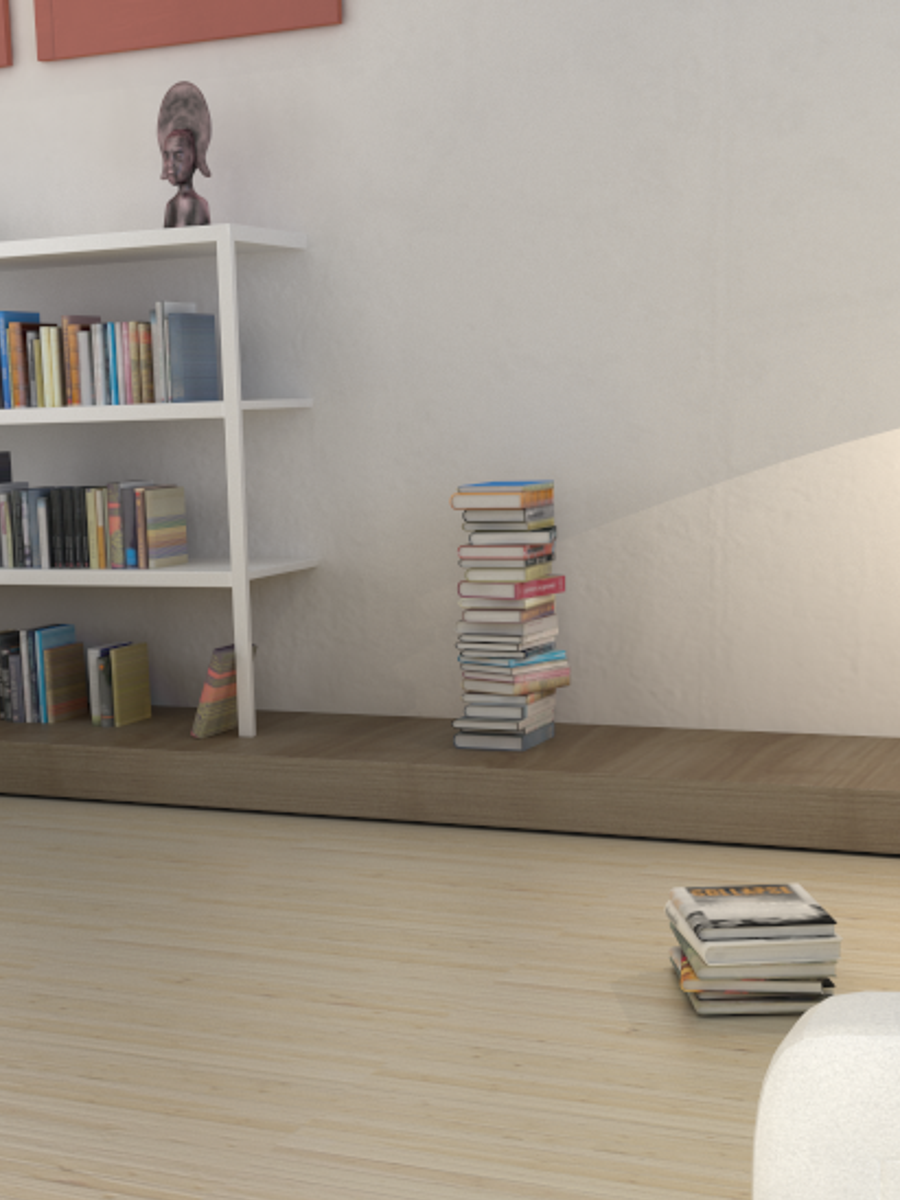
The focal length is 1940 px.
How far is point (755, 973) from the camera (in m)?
3.536
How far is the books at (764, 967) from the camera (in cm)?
356.2
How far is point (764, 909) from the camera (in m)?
3.540
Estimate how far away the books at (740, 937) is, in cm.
355.5
